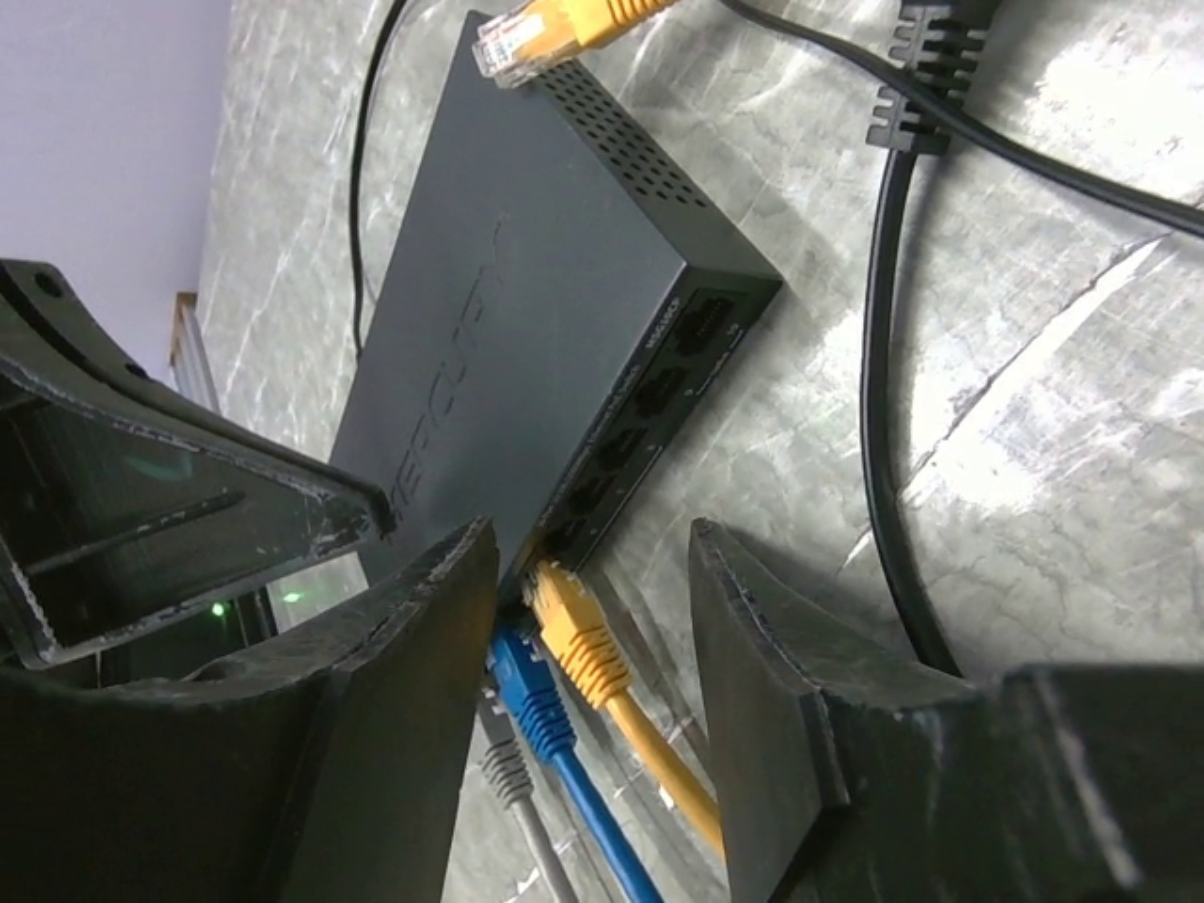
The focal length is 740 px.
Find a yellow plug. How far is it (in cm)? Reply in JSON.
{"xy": [574, 631], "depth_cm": 16.1}
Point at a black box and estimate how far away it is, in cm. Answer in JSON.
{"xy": [570, 292], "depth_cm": 14.3}
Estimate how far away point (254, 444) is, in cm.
19.2
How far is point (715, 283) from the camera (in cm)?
12.5
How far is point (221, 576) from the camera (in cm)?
19.0
